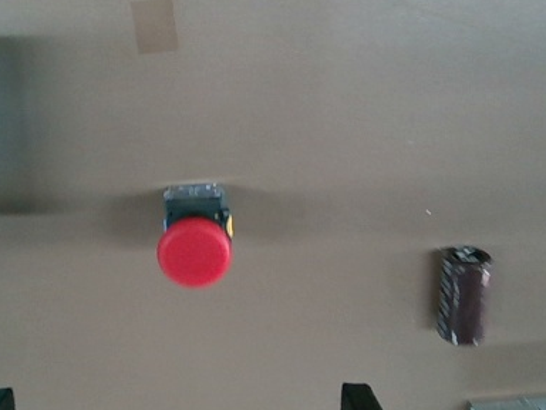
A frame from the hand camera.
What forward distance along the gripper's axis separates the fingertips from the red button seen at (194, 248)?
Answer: 13.2 centimetres
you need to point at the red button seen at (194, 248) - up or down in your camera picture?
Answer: Up
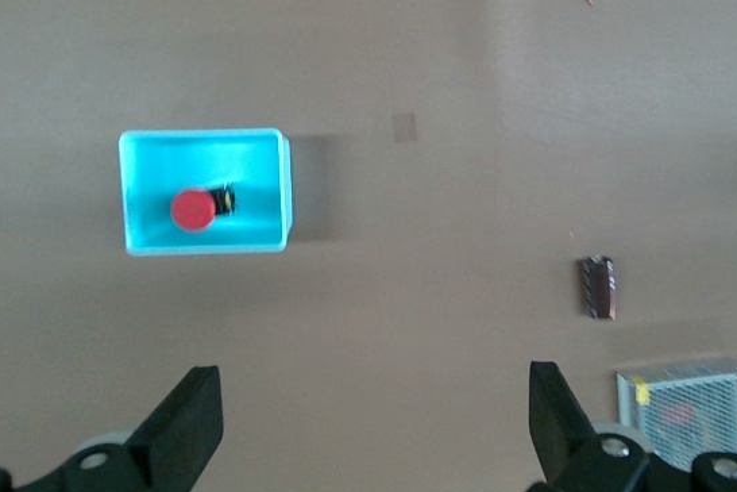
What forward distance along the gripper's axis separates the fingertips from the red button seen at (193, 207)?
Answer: 28.6 centimetres
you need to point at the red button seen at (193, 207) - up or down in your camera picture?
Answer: Up
